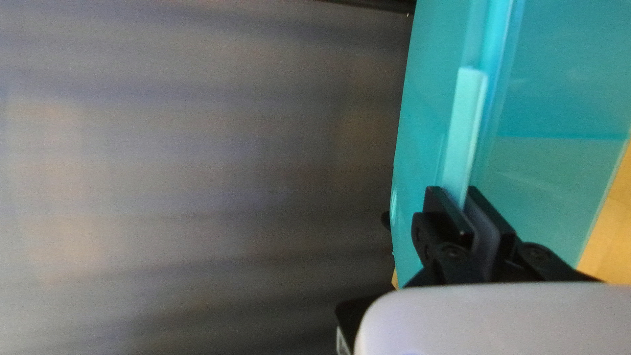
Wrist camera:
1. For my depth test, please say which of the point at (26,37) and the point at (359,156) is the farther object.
the point at (359,156)
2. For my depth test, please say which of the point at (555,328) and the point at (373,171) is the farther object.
the point at (373,171)
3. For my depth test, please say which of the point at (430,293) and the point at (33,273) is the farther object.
the point at (33,273)
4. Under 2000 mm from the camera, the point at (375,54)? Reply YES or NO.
YES
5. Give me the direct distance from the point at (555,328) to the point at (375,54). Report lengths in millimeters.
678 mm
